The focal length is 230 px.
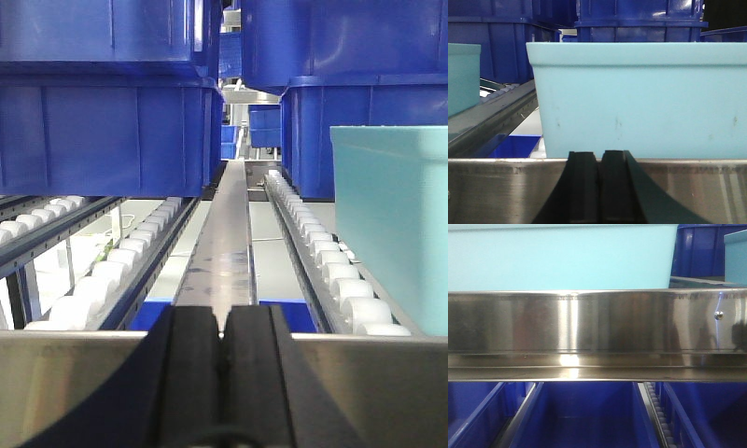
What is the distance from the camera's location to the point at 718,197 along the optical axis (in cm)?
21.9

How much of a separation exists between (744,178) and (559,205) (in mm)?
201

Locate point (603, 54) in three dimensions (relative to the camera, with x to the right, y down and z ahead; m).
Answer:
(0.006, -0.044, 0.198)

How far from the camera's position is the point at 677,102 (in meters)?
0.21

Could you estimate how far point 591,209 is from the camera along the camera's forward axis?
73 millimetres

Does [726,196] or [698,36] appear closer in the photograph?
[726,196]

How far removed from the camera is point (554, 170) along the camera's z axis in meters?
0.22

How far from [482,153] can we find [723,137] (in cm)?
29.1

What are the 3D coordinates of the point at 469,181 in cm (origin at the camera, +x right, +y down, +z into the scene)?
(-11.3, 6.9, 20.7)

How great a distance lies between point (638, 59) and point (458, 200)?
7.94 inches

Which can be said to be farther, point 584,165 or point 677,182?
point 677,182

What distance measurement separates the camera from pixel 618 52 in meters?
0.20

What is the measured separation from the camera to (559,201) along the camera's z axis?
7.8 cm

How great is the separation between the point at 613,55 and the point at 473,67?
0.32 metres

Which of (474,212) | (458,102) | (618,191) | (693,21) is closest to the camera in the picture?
(618,191)

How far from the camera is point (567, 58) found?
0.657 ft

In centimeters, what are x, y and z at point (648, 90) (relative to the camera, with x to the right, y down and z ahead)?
(4.8, -1.3, 21.2)

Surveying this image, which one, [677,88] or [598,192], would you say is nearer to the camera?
[598,192]

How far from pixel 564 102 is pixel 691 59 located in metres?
0.12

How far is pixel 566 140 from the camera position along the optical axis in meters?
0.23

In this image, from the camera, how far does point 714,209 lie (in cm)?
21.6

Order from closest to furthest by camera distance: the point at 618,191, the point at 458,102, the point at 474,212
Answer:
the point at 618,191, the point at 474,212, the point at 458,102

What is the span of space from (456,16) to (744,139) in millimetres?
676
